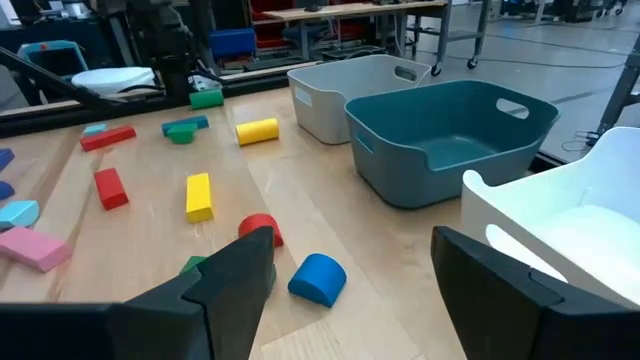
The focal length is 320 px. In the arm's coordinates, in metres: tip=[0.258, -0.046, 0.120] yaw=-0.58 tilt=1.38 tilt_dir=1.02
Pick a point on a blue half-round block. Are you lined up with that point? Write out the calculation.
Blue half-round block: pixel (316, 283)
Going straight down, the gripper lands: below the image
Gap right in the image ≈ -0.026 m
Gap up in the image ≈ 0.076 m
Image right, in the arm's axes = (cos(yaw), sin(yaw)) = (cos(-0.58), sin(-0.58)) = (0.836, -0.548)
Image up, in the arm's axes = (-sin(yaw), cos(yaw)) = (0.548, 0.836)
Move = gap right · image right + gap up · image up = -0.026 · (0.836, -0.548) + 0.076 · (0.548, 0.836) = (0.020, 0.078) m
New position = tip + move = (0.258, -0.046) + (0.020, 0.078) = (0.278, 0.032) m
Length of the move = √(0.020² + 0.078²) = 0.081 m
Lined up (within 0.02 m)? 0.081 ≥ 0.02, so no
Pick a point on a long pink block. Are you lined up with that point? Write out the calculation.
Long pink block: pixel (30, 246)
Going straight down, the gripper lands: below the image
Gap right in the image ≈ -0.288 m
Gap up in the image ≈ 0.132 m
Image right, in the arm's axes = (cos(yaw), sin(yaw)) = (cos(-0.58), sin(-0.58)) = (0.836, -0.548)
Image up, in the arm's axes = (-sin(yaw), cos(yaw)) = (0.548, 0.836)
Move = gap right · image right + gap up · image up = -0.288 · (0.836, -0.548) + 0.132 · (0.548, 0.836) = (-0.168, 0.268) m
New position = tip + move = (0.258, -0.046) + (-0.168, 0.268) = (0.090, 0.222) m
Length of the move = √((-0.168)² + 0.268²) = 0.316 m
Lined up (within 0.02 m)? 0.316 ≥ 0.02, so no
